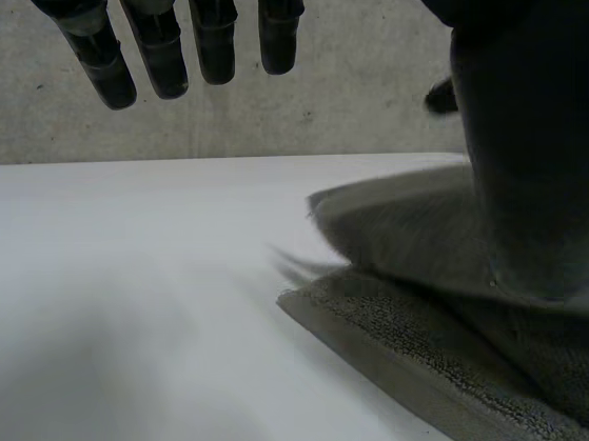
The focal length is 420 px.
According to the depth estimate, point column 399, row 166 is 80.2 centimeters from the camera.
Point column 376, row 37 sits 78.1 centimeters from the camera.
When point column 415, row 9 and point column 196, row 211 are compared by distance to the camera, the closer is point column 196, row 211.
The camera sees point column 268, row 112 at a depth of 71.2 centimeters.
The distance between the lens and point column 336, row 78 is 76.5 centimeters.
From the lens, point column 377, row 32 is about 77.7 centimeters away.
